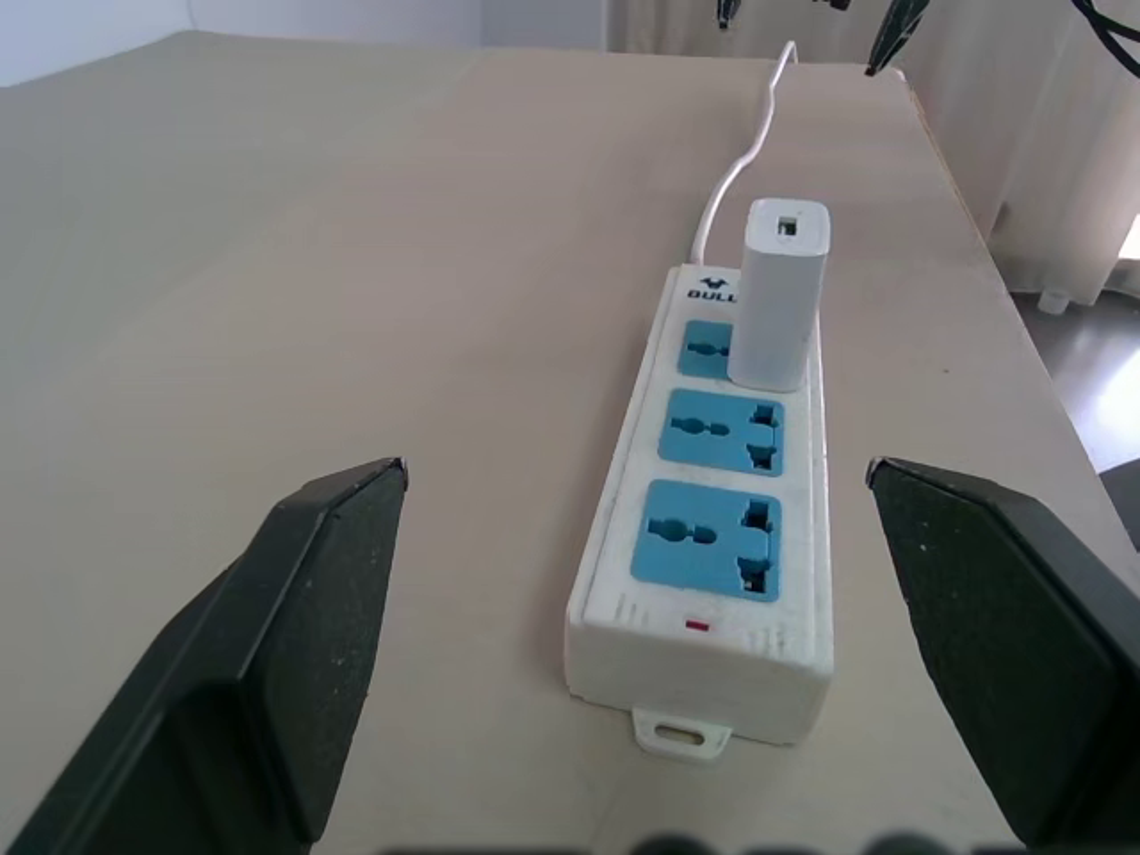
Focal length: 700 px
| real length of the white charger (inches) | 2.2 |
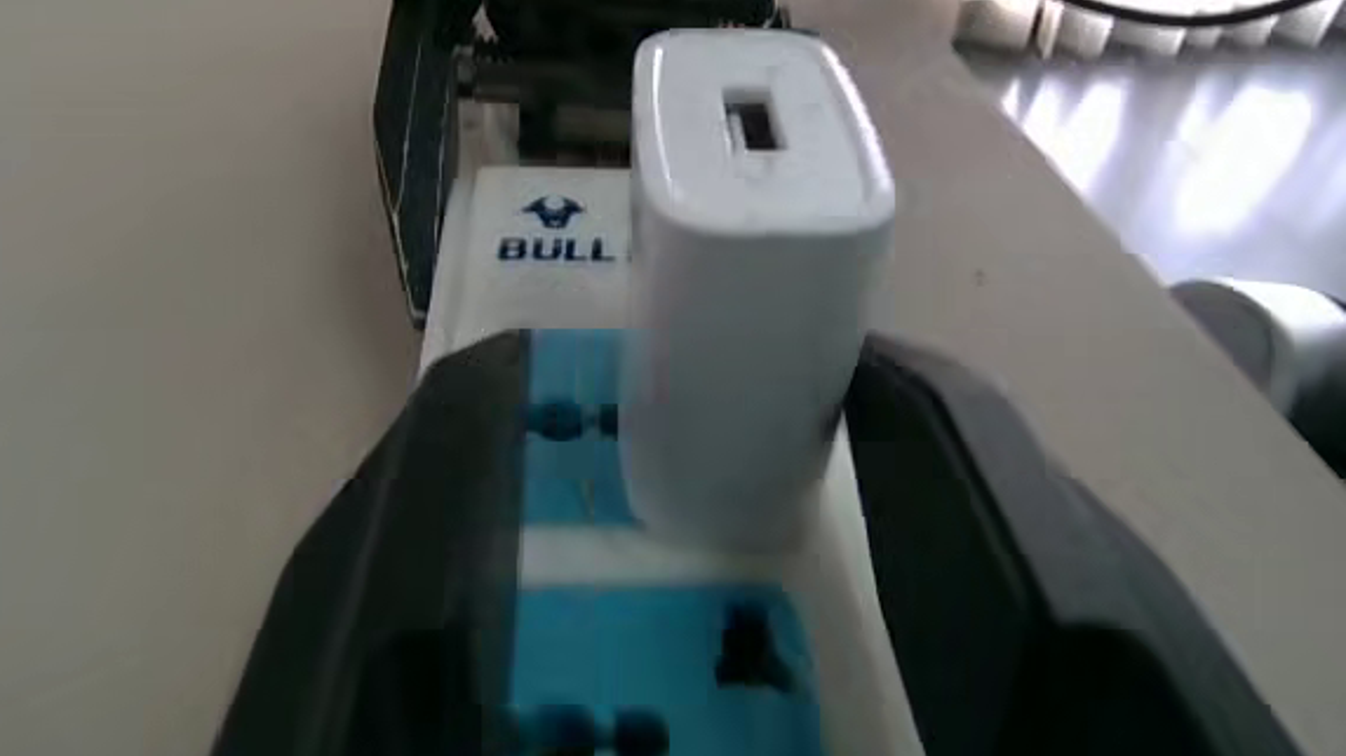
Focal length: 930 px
| real length of the charger (inches) | 2.4 |
